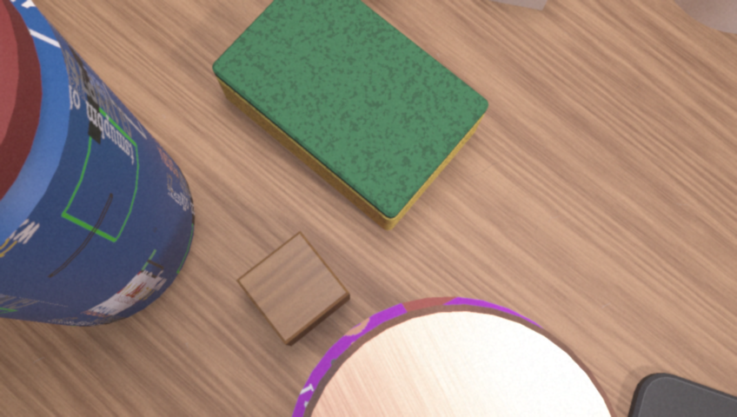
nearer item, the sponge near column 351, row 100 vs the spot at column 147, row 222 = spot at column 147, row 222
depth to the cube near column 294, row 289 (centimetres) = 25.6
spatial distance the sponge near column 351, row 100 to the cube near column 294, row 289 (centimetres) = 7.3
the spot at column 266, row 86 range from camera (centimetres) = 26.9
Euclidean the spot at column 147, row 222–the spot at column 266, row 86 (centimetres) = 7.4
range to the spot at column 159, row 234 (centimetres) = 23.9
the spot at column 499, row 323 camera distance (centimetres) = 17.0
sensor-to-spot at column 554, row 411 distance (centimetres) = 16.6
